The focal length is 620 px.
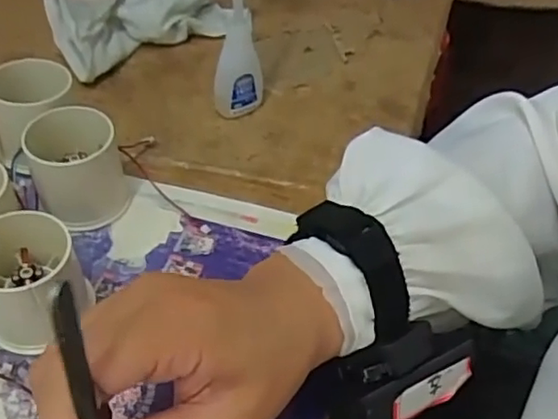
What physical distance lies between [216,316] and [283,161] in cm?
22.0

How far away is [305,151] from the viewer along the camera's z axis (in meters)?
0.422

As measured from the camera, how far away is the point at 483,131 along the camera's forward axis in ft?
1.190

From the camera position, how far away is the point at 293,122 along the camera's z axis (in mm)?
448

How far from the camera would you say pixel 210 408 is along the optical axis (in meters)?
0.209

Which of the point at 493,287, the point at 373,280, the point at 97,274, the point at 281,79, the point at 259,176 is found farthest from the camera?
the point at 281,79

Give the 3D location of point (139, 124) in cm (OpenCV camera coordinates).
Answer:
(-9.8, -5.7, 43.5)

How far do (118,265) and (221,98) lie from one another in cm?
14.5

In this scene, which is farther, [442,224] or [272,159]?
[272,159]

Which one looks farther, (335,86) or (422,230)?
(335,86)

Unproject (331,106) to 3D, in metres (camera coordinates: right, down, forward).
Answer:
(0.037, -0.072, 0.463)

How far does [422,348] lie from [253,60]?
23.2 centimetres

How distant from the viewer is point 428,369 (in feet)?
0.916

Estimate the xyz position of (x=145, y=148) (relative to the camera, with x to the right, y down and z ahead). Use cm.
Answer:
(-8.9, -3.9, 41.5)

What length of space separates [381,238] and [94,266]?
164mm

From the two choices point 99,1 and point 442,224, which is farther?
point 99,1

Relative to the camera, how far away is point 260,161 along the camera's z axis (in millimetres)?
414

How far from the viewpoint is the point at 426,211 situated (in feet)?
0.986

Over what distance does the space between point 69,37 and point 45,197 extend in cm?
15.5

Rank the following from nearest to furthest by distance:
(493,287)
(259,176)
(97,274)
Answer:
(493,287) < (97,274) < (259,176)

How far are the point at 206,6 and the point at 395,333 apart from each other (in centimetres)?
35.1

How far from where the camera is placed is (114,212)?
373mm

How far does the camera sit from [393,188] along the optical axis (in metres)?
0.306
